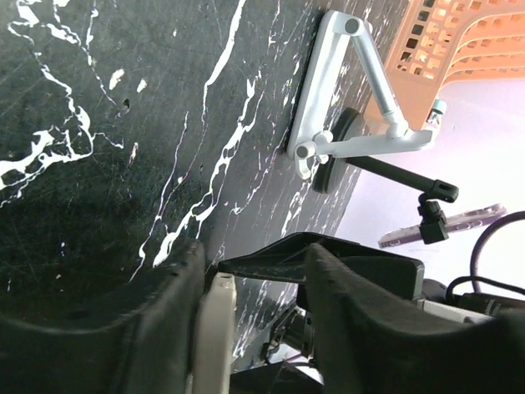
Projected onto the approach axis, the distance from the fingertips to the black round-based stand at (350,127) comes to 254 millimetres.
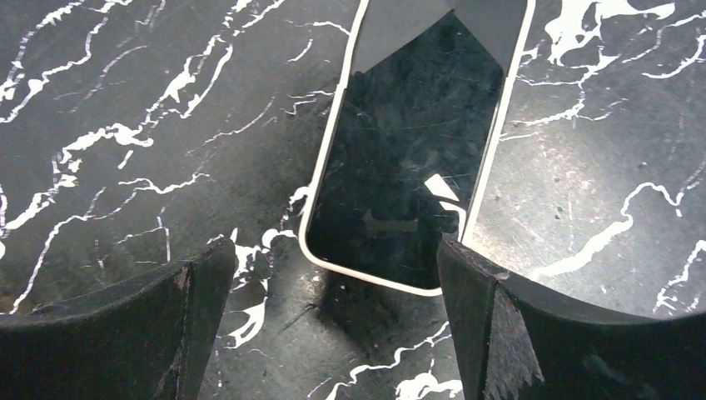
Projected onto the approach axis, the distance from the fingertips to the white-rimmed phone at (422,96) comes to 63 millimetres.
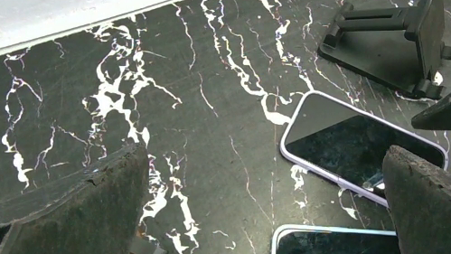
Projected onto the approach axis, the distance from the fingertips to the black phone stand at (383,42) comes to 242 millimetres.
